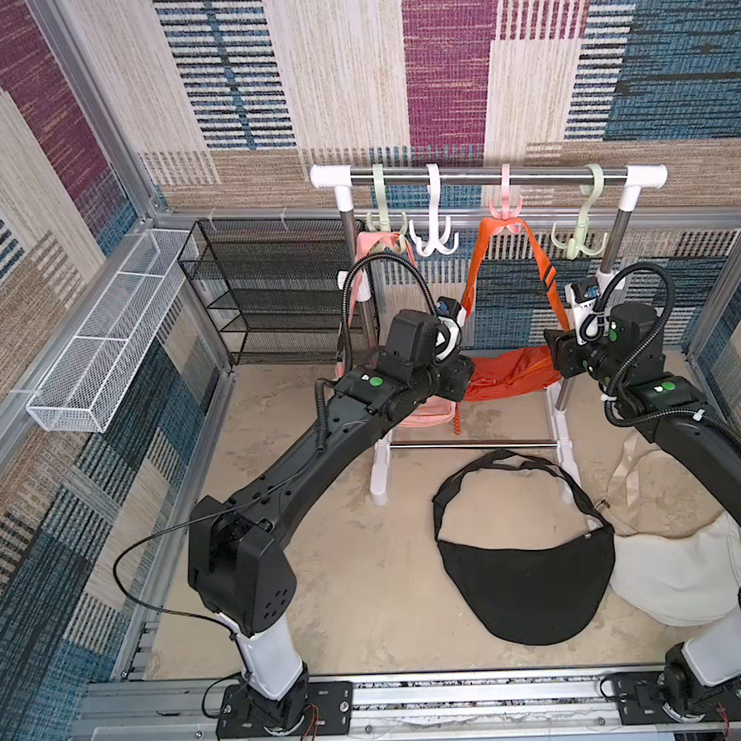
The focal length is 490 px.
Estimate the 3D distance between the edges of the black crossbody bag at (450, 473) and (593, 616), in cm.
35.7
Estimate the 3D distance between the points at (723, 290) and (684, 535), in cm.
56.0
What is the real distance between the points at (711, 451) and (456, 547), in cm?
49.6
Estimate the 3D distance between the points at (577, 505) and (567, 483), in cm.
4.6
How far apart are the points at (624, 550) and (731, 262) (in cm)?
66.3
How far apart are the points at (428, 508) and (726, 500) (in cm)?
55.0
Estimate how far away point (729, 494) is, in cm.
51.5
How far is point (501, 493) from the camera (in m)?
0.98
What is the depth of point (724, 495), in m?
0.52
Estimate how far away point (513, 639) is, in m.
0.80
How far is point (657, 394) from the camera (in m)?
0.59
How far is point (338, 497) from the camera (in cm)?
99.0
